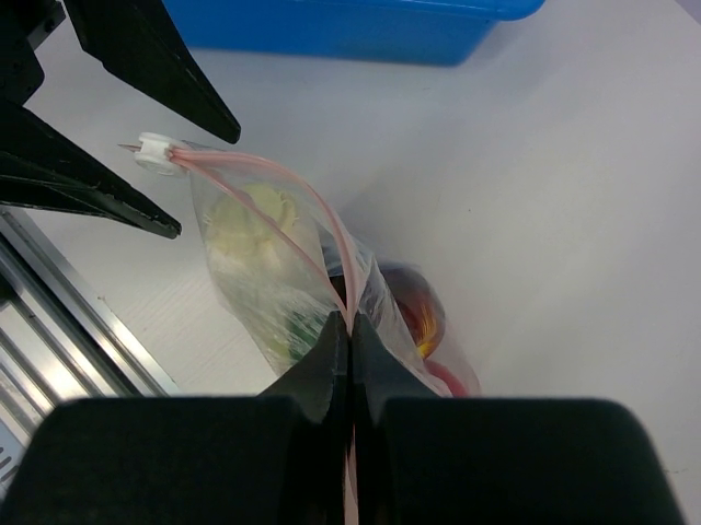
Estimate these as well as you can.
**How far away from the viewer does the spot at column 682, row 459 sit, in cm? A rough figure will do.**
43 centimetres.

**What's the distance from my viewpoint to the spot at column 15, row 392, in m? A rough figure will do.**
0.39 metres.

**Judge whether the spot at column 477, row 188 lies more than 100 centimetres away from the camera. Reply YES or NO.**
NO.

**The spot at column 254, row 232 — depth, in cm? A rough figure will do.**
18 centimetres.

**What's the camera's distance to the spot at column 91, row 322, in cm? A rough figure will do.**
40 centimetres.

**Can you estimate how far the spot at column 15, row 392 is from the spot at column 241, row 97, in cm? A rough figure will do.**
35 centimetres.

